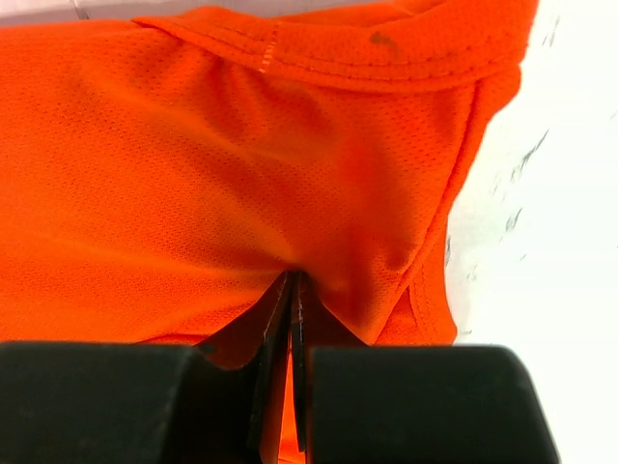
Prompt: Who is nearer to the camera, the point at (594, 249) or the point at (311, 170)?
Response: the point at (311, 170)

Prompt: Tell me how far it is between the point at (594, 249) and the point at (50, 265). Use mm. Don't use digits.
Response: one hundred ninety-four millimetres

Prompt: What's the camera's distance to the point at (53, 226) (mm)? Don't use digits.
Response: one hundred twenty millimetres

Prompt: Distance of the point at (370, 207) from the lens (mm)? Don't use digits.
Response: one hundred fourteen millimetres

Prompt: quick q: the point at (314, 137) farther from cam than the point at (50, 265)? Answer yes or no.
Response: no

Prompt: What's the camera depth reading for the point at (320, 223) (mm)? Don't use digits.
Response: one hundred twenty millimetres

